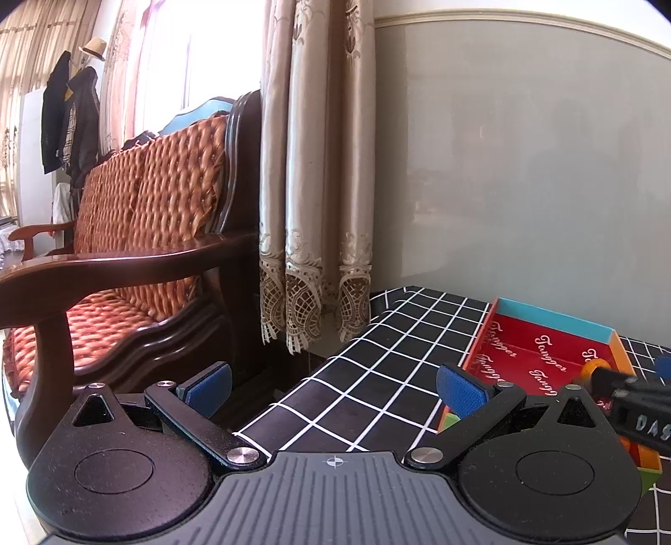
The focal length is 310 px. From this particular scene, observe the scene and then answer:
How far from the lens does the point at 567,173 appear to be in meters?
0.39

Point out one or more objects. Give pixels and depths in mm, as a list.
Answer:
- curtain (315, 168): 491 mm
- checked cloth (378, 377): 296 mm
- tray (545, 323): 317 mm

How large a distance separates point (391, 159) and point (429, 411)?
1.568 feet

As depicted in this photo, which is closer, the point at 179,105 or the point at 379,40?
the point at 379,40

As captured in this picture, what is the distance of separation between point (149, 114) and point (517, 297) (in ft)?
5.50

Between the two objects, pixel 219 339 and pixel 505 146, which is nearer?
pixel 505 146

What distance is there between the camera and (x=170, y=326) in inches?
21.96

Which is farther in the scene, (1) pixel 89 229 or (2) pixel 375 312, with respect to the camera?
(1) pixel 89 229

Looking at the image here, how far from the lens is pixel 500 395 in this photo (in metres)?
0.09

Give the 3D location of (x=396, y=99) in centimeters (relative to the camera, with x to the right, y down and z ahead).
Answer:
(11.8, -36.9, 52.0)

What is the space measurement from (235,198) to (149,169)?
461 mm

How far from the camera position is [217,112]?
628 millimetres

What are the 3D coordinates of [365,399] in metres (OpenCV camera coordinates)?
(0.027, 0.097, 0.265)

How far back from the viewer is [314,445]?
0.694 feet

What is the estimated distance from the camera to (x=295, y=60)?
1.384ft

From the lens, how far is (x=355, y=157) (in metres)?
0.51

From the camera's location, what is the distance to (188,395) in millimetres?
93

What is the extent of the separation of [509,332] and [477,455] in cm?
34.4
